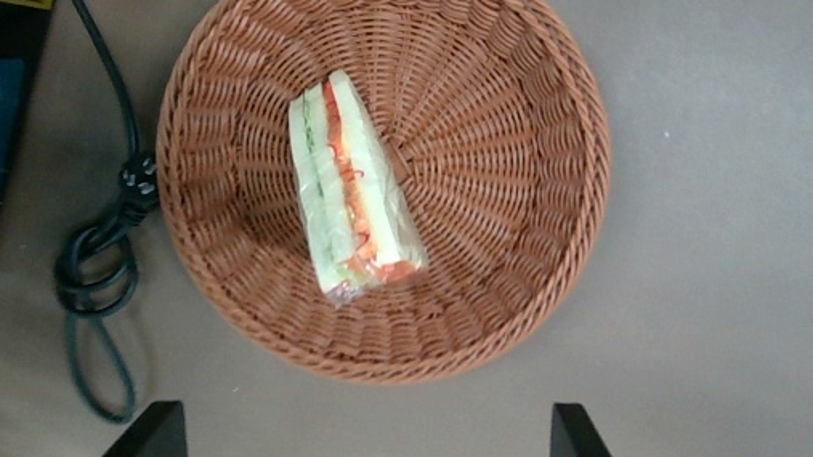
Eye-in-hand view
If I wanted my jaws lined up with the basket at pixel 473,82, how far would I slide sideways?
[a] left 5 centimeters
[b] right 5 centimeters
b
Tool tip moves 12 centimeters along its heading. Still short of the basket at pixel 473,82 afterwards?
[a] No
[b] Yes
b
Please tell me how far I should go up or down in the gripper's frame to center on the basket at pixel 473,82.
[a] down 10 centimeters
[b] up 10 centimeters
b
